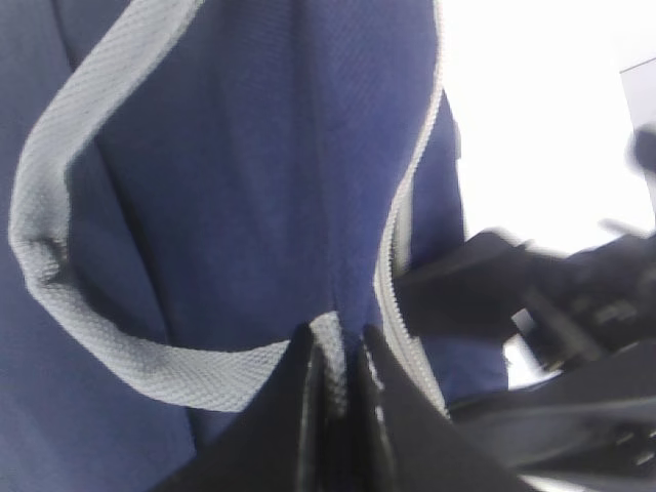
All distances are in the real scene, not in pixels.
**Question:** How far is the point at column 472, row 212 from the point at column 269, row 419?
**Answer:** 442 mm

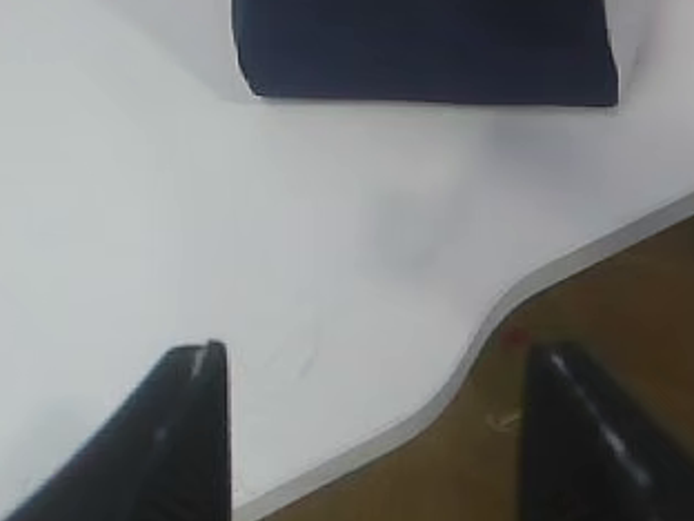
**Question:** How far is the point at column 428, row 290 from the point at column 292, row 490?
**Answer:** 71 mm

